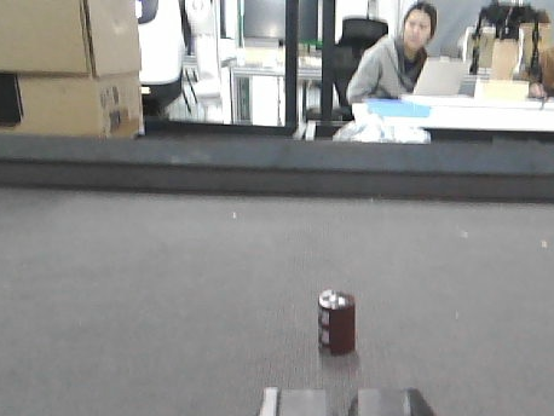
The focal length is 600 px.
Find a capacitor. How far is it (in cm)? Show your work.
Location: (336, 322)
Edges: (336, 292), (336, 354)
Apparent size = 354 - 292 = 62 px
Physical size: about 4.8 cm
Distance = focal length * physical size / apparent size = 600 * 4.8 / 62 = 46.5 cm
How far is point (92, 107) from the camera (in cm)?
88.5
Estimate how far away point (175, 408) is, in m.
0.39
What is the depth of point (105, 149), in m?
0.86
